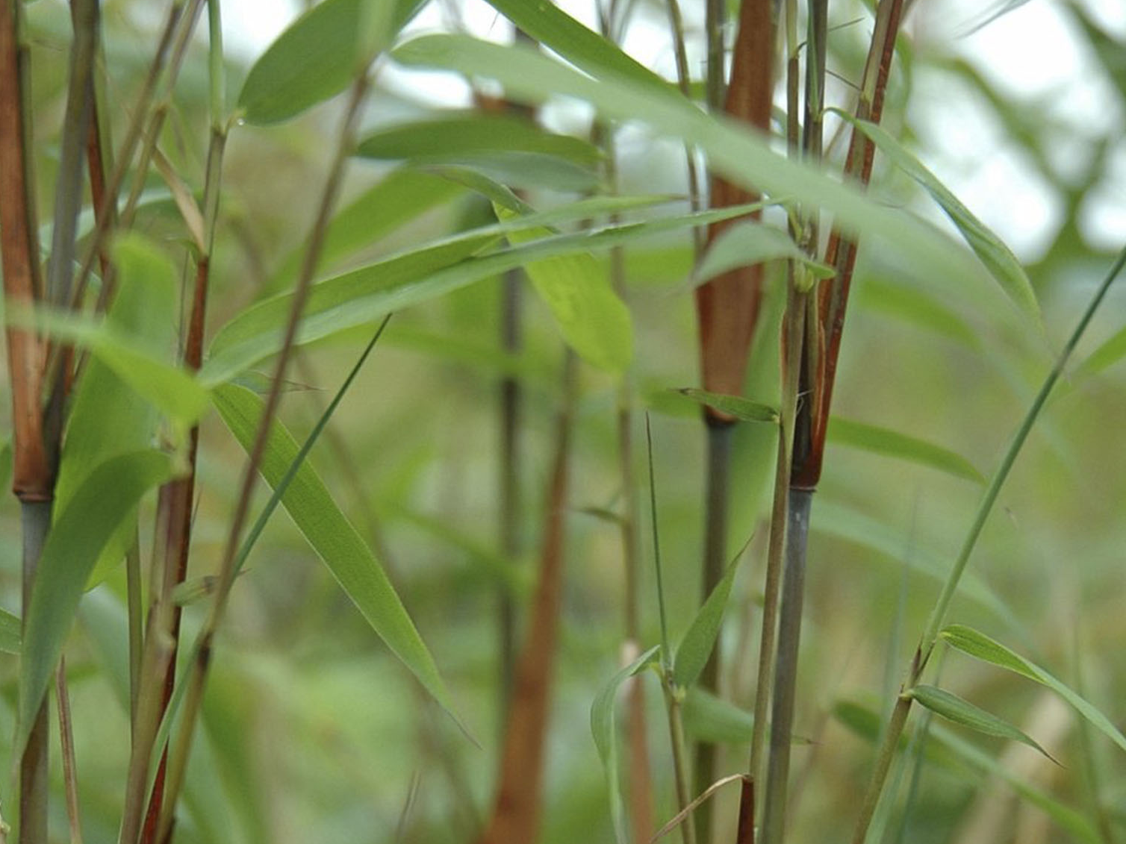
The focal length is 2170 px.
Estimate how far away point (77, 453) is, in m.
0.435
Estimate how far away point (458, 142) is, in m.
0.451
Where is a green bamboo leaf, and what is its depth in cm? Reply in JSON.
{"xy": [708, 138], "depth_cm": 36.8}
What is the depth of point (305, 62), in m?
0.439
